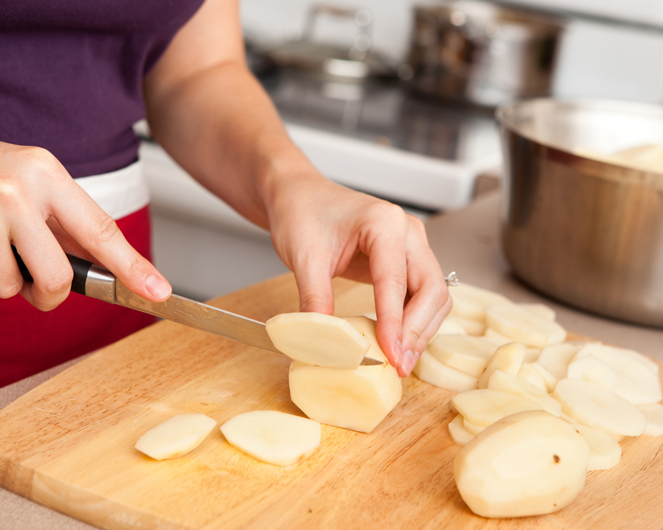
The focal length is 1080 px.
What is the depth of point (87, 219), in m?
0.469
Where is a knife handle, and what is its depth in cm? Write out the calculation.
Pixel: (81, 277)
Opposite edges: (14, 256), (113, 286)
Size in the image = sqrt((113 - 14)**2 + (286 - 256)**2) = 103 px
True size ~ 4.9 cm
Depth = focal length * true size / size in the image = 1080 * 4.9 / 103 = 51.4 cm
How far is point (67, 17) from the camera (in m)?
0.557
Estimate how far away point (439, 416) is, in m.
0.540
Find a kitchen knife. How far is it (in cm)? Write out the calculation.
Pixel: (168, 309)
Opposite edges: (14, 256), (382, 362)
Size in the image = sqrt((382 - 14)**2 + (362 - 256)**2) = 383 px
True size ~ 18.5 cm
Depth = focal length * true size / size in the image = 1080 * 18.5 / 383 = 52.2 cm
